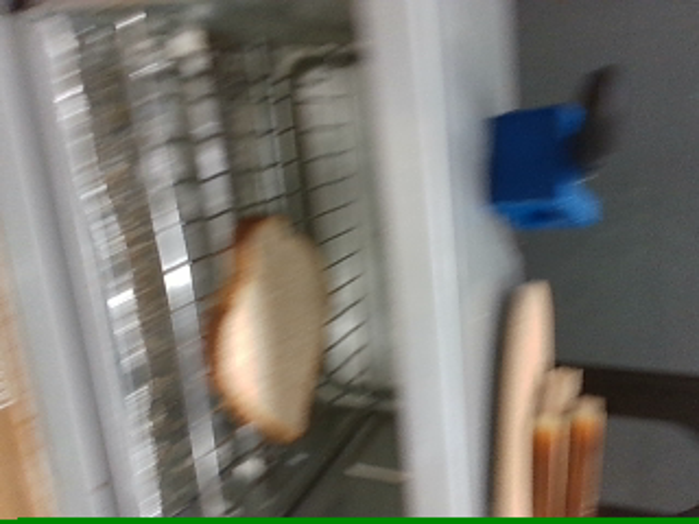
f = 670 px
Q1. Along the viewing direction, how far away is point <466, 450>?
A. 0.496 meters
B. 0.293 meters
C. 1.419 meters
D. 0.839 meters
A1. B. 0.293 meters

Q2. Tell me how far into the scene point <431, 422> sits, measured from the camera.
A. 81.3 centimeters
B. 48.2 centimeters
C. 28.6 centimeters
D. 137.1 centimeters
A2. C. 28.6 centimeters

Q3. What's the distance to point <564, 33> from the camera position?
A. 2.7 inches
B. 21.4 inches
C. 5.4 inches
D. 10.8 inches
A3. B. 21.4 inches

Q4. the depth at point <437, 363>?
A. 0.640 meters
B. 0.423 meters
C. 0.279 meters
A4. C. 0.279 meters

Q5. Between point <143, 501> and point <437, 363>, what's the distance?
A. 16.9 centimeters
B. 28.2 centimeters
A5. A. 16.9 centimeters

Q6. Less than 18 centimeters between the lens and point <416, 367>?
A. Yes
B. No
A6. B. No

